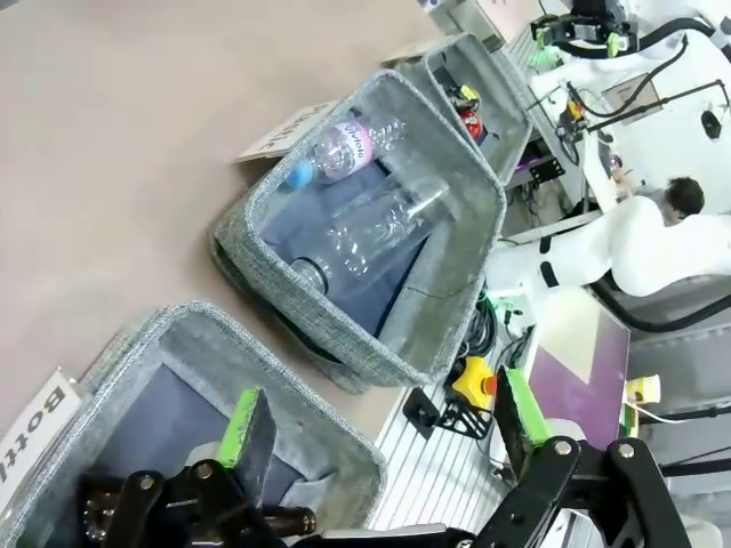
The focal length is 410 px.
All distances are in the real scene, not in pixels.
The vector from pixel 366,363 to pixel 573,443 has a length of 0.255 meters.
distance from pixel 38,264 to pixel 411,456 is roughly 0.597 meters
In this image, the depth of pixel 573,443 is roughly 0.094 meters.
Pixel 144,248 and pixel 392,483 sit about 0.506 meters from each other.
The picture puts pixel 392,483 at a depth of 0.600 meters.
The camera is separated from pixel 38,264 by 0.240 meters.
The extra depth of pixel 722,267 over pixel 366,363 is 0.173 meters.
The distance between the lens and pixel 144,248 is 0.304 meters.
